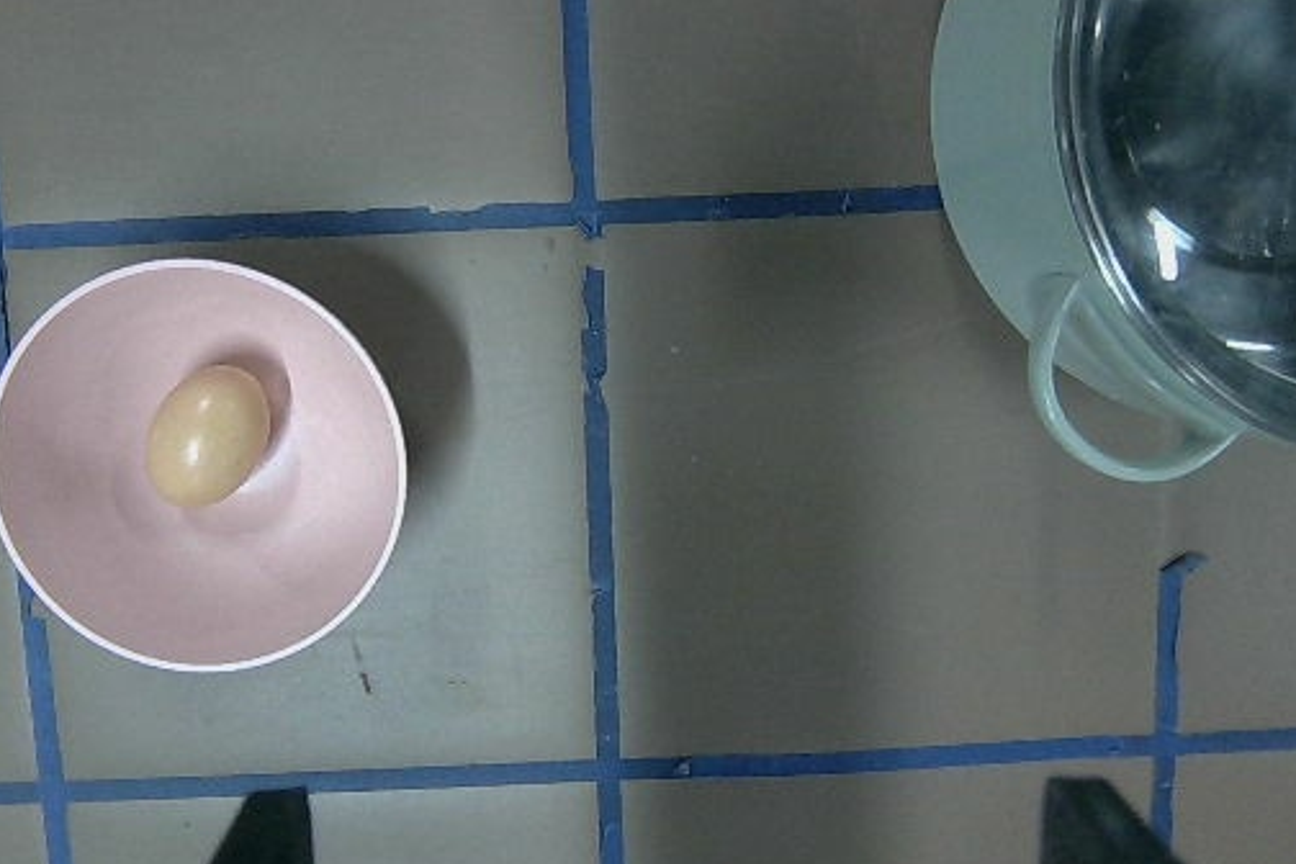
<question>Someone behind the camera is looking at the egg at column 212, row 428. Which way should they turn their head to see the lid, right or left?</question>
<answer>right</answer>
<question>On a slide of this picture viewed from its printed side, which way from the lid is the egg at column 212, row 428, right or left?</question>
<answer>left</answer>
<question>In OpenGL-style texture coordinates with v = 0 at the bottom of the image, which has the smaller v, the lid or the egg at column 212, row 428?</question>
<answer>the egg</answer>
